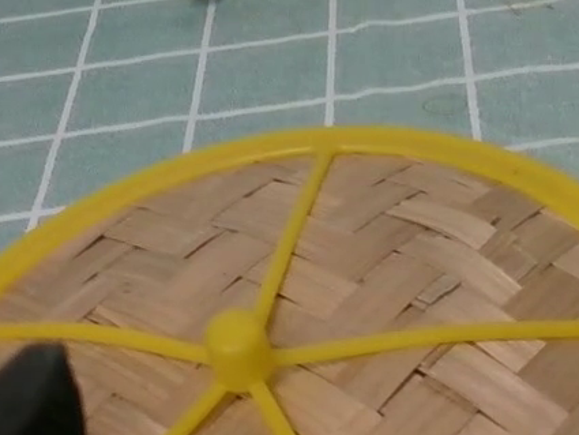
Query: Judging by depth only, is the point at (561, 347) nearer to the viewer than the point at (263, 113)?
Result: Yes
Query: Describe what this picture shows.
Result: A round woven item with a yellow plastic rim, spokes and central knob lies on a grey-green surface with a white grid pattern, and a dark blurry shape shows at the lower left edge.
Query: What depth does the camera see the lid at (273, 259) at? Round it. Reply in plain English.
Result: The distance from the camera to the lid at (273, 259) is 31 centimeters.
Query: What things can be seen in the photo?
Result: A round woven cover with a yellow frame, a grey-green surface with white grid lines, and a dark tip that is probably part of the gripper.
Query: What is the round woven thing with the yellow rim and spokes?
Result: It looks like a woven bamboo cover or lid with a yellow plastic frame.
